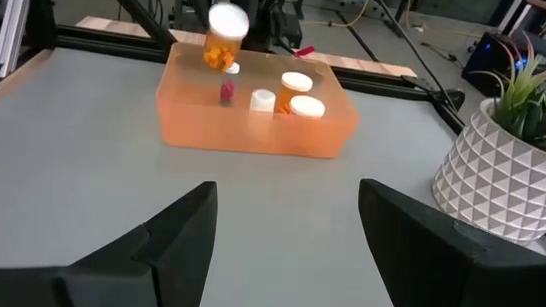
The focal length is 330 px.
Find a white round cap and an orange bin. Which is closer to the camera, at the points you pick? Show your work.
White round cap: at (229, 23), depth: about 33.3 cm
Orange bin: at (202, 125), depth: about 38.5 cm
Compare the depths: 33.3 < 38.5
Closer to the camera: white round cap
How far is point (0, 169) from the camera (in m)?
0.326
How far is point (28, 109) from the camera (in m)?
0.409
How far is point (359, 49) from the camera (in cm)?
318.2
